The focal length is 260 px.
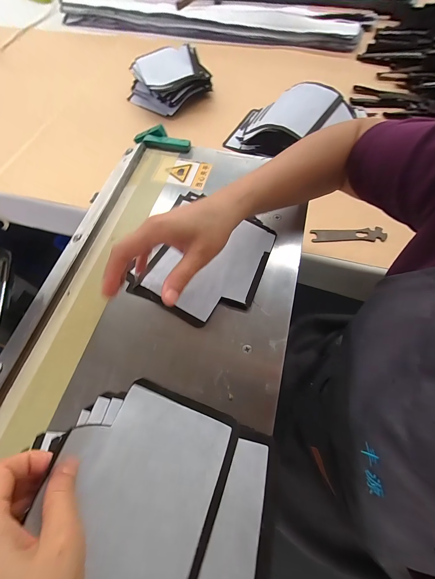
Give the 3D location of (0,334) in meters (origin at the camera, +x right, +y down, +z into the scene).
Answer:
(-0.906, 0.187, 1.072)

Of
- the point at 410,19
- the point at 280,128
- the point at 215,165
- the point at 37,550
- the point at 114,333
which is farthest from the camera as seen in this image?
the point at 410,19

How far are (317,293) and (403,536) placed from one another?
0.396m

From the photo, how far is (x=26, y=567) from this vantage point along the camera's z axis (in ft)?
0.435

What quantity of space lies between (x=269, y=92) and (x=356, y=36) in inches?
11.14

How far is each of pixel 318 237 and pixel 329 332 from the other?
0.187 meters

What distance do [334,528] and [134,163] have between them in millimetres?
641

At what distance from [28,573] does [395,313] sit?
0.315 m

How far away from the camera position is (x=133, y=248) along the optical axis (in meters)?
0.232

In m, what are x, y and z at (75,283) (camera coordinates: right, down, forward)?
(-0.183, -0.007, 0.331)

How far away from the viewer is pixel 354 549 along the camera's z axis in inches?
14.46

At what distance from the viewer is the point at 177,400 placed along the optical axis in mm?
253

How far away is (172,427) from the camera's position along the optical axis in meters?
0.243

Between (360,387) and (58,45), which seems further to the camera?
(58,45)

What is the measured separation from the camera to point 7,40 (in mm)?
973

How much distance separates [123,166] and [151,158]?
1.85 inches

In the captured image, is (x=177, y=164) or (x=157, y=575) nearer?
(x=157, y=575)

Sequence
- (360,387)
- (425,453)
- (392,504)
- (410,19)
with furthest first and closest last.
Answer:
(410,19) > (360,387) > (392,504) > (425,453)

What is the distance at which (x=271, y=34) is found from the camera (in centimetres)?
84.3

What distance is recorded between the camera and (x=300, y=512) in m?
0.396

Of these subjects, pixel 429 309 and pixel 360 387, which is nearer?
pixel 429 309

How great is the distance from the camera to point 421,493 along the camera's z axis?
7.17 inches

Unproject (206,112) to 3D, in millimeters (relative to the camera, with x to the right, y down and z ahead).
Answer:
(-30, -496, 719)
